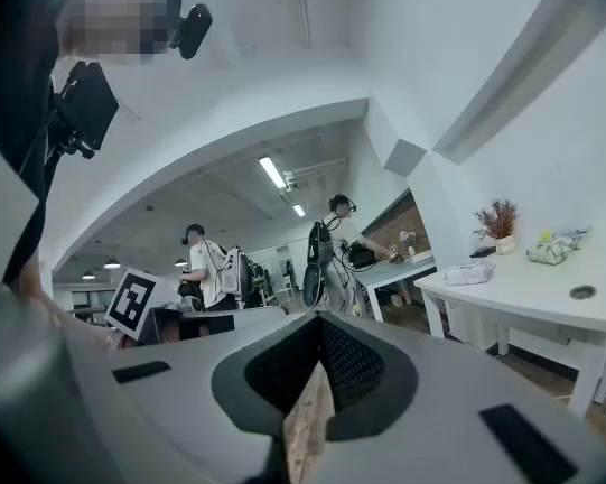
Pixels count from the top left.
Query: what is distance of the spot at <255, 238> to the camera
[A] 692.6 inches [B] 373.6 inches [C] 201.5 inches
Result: [C]
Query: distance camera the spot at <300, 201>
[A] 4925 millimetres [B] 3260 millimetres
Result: [A]
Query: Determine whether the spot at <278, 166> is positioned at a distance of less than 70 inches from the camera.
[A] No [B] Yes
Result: [A]
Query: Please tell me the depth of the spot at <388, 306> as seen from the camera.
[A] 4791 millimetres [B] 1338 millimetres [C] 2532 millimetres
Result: [C]
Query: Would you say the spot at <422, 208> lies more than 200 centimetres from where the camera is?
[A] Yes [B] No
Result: [B]
